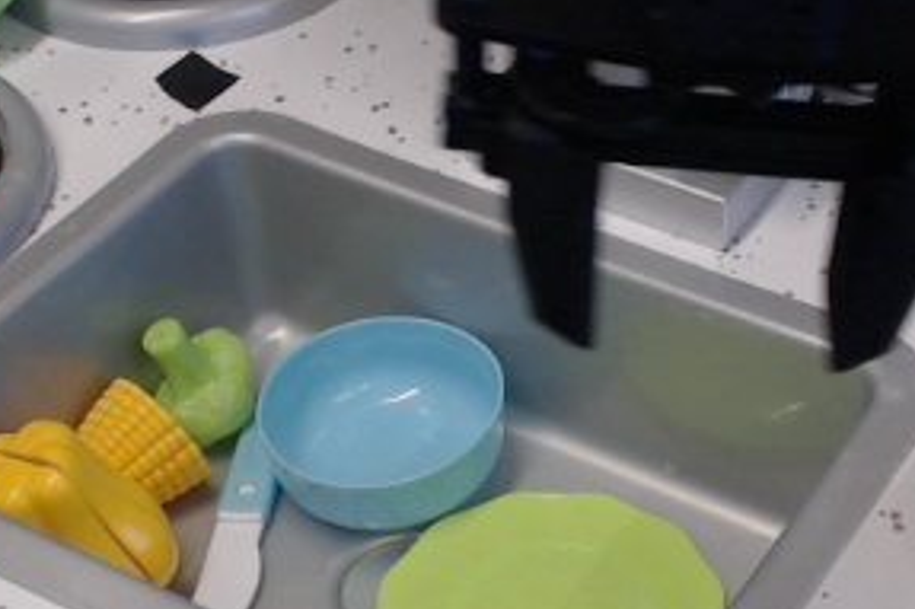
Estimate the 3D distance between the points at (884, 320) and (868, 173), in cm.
3.2
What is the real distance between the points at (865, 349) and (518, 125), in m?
0.079
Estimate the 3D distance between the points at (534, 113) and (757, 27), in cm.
4.1
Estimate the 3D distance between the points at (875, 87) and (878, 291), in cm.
3.6
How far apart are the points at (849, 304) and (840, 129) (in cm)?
3.5
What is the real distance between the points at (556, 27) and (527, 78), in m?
0.012
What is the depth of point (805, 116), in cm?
33.5
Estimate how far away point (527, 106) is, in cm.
32.5
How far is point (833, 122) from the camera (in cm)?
33.5
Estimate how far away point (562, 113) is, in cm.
32.5
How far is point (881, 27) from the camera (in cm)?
32.4
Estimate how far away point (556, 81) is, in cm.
32.5
